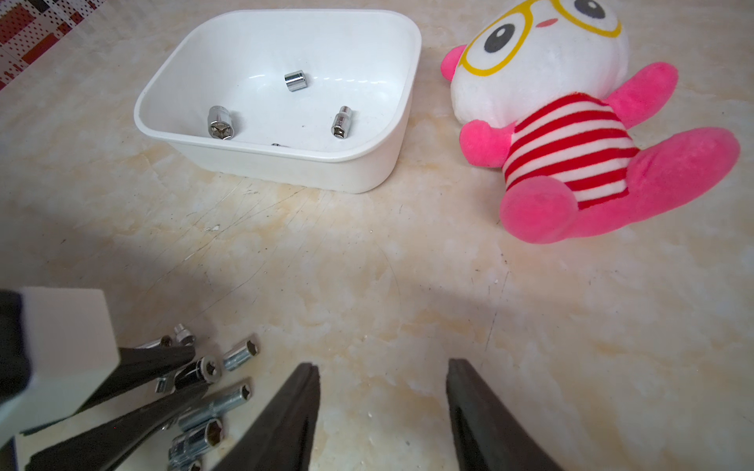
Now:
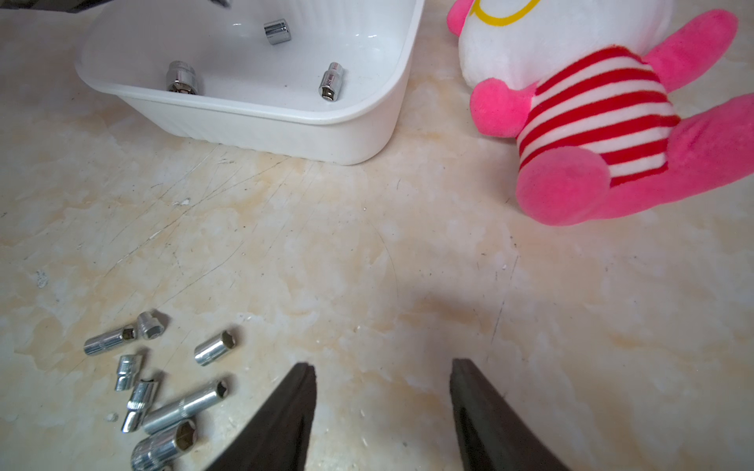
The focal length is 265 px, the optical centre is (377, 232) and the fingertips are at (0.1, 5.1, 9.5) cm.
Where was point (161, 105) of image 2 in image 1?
[200, 148]
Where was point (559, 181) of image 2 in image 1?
[529, 206]
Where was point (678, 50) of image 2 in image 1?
[631, 93]
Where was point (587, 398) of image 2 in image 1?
[574, 401]
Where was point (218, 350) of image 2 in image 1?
[242, 356]
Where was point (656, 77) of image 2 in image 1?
[615, 116]
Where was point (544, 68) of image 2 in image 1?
[521, 110]
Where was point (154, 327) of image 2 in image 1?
[187, 337]
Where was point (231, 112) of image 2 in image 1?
[257, 153]
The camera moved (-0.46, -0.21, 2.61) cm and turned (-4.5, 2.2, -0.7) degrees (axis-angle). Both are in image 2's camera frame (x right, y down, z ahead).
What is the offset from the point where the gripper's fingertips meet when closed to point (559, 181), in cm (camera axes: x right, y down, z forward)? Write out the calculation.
Match in image 1: (529, 206)
Lens distortion: small
Without the rotation = (529, 206) rotated by (4.5, -2.2, 0.7) degrees = (518, 187)
Parallax in x = 518 - 559 = -41 px
Pixels from centre = 518 - 377 = 141 px
Depth = (focal length · move right - pixels from centre · move ahead) / parallax = (265 · (-0.46) - 141 · 2.61) / (-41) = (-121.9 - 368.01) / (-41) = -489.91 / (-41) = 11.9 cm
Right of the camera ≈ 8.1 cm
Down from the camera ≈ -2.1 cm
From the fingertips = (right, down, depth) - fingertips = (8.1, -2.1, 11.9) - (0.1, 5.1, 9.5) = (8.0, -7.2, 2.4) cm
If I closed now, would that point be between the fingertips? no
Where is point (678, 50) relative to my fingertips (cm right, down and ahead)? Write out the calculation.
Match in image 1: (631, 93)
Lens distortion: small
Without the rotation = (631, 93) rotated by (4.5, -2.2, 0.7) degrees = (625, 74)
Parallax in x = 625 - 678 = -53 px
Pixels from centre = 625 - 377 = 248 px
Depth = (focal length · move right - pixels from centre · move ahead) / parallax = (265 · (-0.46) - 248 · 2.61) / (-53) = (-121.9 - 647.28) / (-53) = -769.18 / (-53) = 14.5 cm
Right of the camera ≈ 16.6 cm
Down from the camera ≈ -9.4 cm
From the fingertips = (right, down, depth) - fingertips = (16.6, -9.4, 14.5) - (0.1, 5.1, 9.5) = (16.5, -14.5, 5.0) cm
If I closed now, would that point be between the fingertips? no
